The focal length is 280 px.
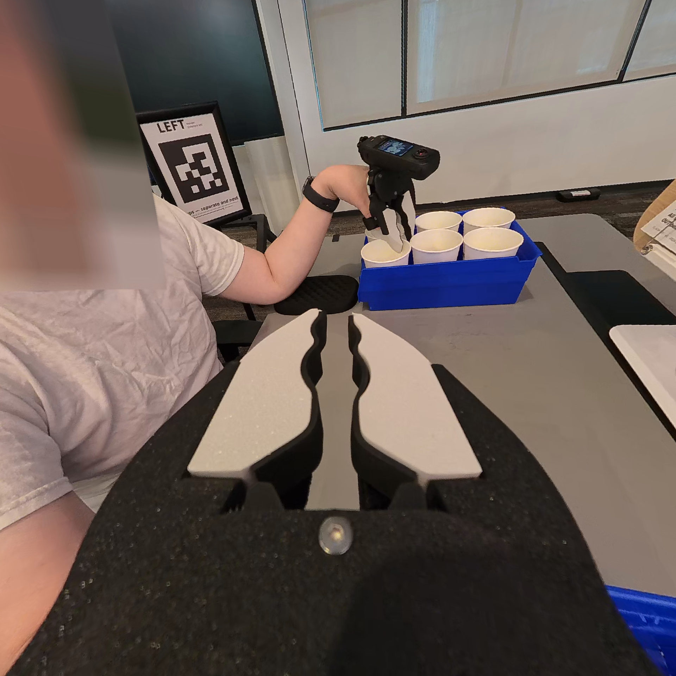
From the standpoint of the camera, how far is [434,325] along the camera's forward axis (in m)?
0.506

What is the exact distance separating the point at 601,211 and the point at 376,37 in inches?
87.55

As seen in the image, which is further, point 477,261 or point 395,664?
point 477,261

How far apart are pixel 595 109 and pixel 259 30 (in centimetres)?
255.2

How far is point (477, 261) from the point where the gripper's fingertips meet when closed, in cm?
39.9

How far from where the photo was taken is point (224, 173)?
88.9cm

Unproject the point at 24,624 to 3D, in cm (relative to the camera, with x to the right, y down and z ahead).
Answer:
(-21.9, 20.1, 19.9)

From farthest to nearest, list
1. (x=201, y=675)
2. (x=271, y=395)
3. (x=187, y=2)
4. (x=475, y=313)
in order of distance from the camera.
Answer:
(x=187, y=2) → (x=475, y=313) → (x=271, y=395) → (x=201, y=675)

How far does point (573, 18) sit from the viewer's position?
6.387 ft

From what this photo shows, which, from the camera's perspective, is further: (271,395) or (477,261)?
(477,261)

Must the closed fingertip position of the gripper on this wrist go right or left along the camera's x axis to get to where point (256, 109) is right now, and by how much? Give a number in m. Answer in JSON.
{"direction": "left", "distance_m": 0.406}

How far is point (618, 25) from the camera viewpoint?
6.352 ft

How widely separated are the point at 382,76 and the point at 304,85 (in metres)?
0.638

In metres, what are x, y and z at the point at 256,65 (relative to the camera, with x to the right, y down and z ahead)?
(-0.375, -1.250, 1.300)

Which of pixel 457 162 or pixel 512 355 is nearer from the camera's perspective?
pixel 512 355

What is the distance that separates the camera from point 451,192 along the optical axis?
8.877 feet

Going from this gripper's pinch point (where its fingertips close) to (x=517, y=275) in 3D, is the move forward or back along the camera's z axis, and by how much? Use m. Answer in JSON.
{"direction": "forward", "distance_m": 0.325}

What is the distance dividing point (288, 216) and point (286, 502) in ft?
9.585

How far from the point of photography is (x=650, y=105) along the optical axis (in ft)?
6.989

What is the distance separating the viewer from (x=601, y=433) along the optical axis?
1.077ft

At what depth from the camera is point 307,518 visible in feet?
0.166

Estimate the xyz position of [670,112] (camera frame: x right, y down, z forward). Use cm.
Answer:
(250.7, -170.0, 213.8)

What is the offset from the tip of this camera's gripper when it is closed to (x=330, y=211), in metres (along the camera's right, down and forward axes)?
(-0.013, -0.228, 0.389)

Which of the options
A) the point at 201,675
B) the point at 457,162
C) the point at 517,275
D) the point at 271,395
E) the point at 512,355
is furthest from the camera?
the point at 457,162

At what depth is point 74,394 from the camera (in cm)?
30.4

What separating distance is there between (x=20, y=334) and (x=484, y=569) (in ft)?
1.351

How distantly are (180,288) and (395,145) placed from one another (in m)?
0.393
